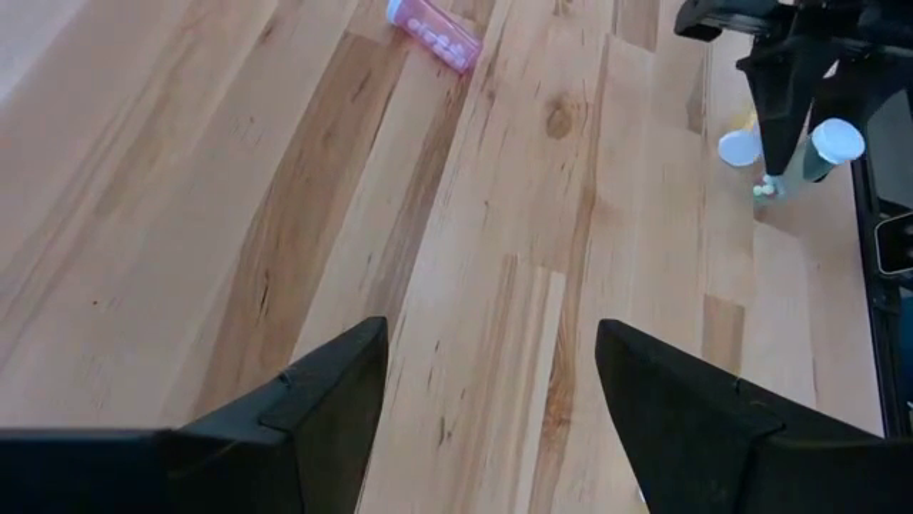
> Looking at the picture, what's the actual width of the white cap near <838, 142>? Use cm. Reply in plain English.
I'd say 2.4 centimeters.
